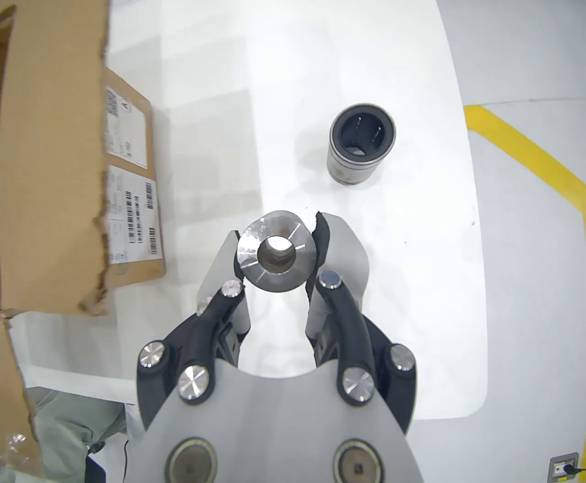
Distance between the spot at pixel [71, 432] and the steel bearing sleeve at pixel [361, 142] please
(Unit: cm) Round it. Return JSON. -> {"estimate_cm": 82}
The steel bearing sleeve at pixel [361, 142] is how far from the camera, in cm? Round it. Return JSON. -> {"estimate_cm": 22}
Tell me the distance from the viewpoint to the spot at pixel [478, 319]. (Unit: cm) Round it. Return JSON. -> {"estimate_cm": 21}
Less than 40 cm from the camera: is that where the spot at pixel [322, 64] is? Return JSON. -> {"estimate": true}
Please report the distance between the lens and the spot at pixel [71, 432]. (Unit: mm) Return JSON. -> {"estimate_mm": 427}
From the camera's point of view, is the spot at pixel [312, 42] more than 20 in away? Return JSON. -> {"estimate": false}
